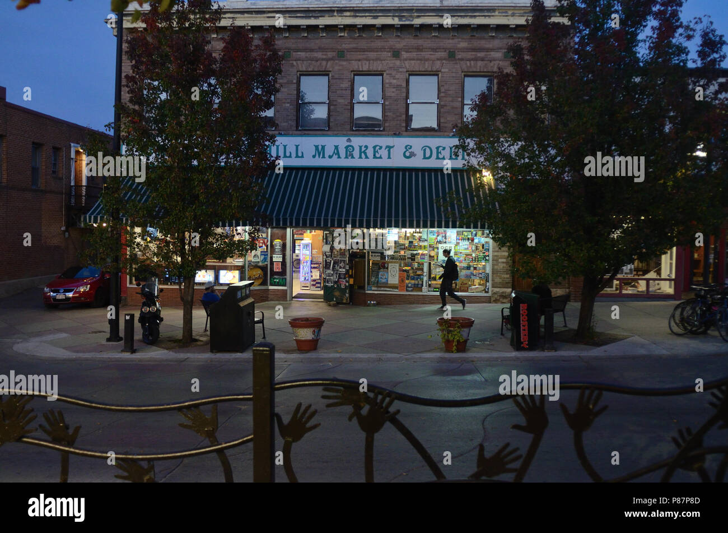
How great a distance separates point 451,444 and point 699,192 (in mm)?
8352

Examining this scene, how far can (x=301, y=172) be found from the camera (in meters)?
18.8

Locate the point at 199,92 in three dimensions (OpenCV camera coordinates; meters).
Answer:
(-3.53, -3.71, 12.43)

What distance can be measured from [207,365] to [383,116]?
434 inches

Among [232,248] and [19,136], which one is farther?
[19,136]

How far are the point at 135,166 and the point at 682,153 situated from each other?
37.1 ft

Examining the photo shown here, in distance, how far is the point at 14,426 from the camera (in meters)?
3.13

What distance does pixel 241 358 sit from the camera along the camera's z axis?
11766mm

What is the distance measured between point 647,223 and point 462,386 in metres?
5.70

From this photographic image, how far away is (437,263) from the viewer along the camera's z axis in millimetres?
19156

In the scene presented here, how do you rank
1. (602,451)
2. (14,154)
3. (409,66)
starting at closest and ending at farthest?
(602,451) → (409,66) → (14,154)

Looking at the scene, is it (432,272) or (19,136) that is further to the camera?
(19,136)

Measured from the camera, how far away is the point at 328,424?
282 inches

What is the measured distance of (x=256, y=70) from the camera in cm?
1378

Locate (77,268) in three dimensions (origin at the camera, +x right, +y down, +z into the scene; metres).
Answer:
(-10.10, 0.06, 20.45)

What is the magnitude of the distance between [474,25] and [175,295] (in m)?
13.3

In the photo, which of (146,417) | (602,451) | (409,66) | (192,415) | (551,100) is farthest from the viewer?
(409,66)

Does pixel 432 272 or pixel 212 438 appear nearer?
pixel 212 438

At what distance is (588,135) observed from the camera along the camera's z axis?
1137 centimetres

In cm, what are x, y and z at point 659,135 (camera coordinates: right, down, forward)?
(592, -263, 1164)

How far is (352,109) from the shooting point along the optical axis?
758 inches

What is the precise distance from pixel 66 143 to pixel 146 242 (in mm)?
18035

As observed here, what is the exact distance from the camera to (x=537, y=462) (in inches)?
226
